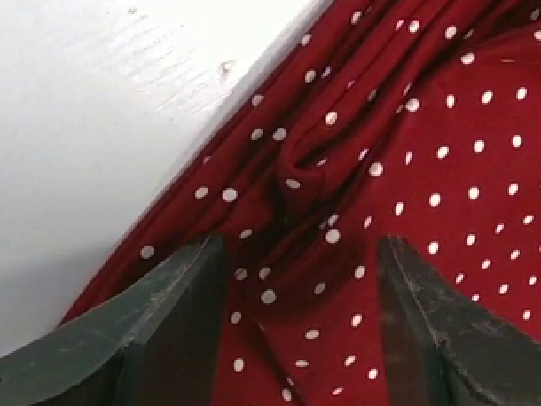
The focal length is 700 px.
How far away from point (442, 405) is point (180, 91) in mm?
95

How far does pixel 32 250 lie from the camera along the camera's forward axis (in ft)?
0.460

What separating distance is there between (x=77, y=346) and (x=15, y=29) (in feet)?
0.203

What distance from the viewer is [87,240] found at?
0.145 metres

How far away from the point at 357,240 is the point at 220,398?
0.051 m

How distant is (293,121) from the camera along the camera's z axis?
0.498 feet

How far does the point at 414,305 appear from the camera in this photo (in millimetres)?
99

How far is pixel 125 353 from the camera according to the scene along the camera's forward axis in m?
0.086

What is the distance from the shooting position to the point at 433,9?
0.501ft

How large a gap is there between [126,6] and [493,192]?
103 millimetres

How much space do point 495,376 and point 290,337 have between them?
9.9 centimetres

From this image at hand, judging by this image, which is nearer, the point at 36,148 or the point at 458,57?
the point at 36,148

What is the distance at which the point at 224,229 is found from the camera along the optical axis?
15.5cm

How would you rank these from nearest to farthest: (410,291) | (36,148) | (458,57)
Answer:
(410,291)
(36,148)
(458,57)

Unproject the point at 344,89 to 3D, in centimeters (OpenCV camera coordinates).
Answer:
(1.6, -2.5, 15.1)

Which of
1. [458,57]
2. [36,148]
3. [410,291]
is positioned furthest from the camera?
[458,57]

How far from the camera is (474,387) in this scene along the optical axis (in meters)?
0.067

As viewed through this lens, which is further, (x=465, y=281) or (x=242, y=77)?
(x=465, y=281)

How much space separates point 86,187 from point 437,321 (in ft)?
0.256

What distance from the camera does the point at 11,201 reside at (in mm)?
134

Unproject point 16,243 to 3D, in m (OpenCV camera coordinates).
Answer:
(-0.049, 0.008, 0.138)

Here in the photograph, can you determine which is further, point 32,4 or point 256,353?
point 256,353

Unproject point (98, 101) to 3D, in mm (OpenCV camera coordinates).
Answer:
(-33, -19, 135)
